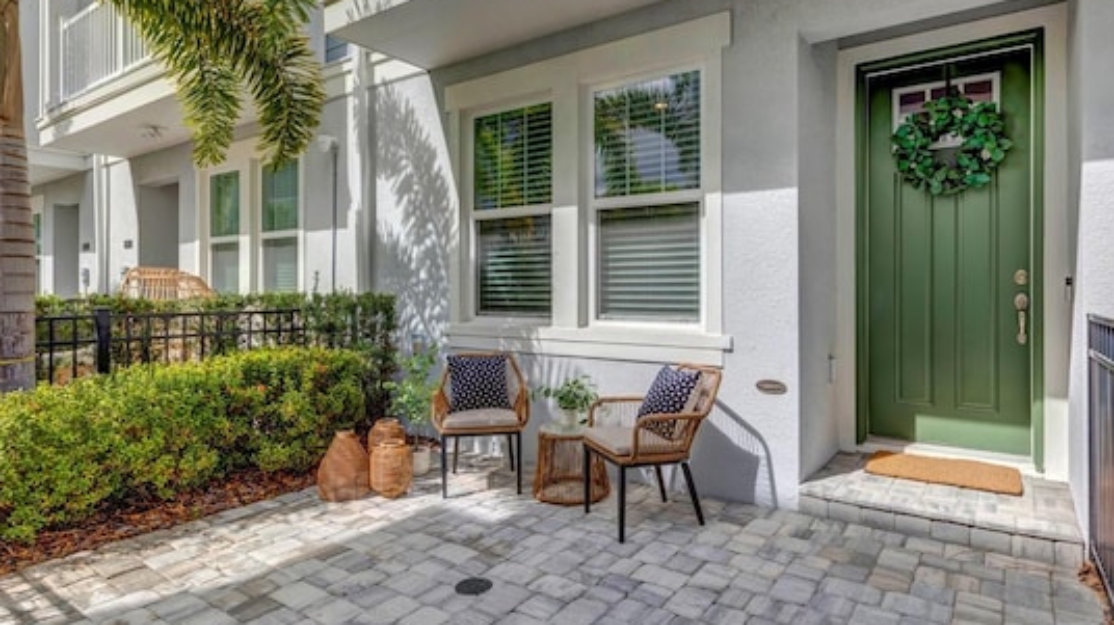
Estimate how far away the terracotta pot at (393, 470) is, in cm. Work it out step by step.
Endpoints: (392, 441), (392, 499)
Physical size ≈ 40.9 cm
Size in the image = 499 − 441 = 58 px
Focal length ≈ 620 px
Depth = focal length × physical size ÷ size in the image = 620 × 40.9 ÷ 58 = 437.2 cm
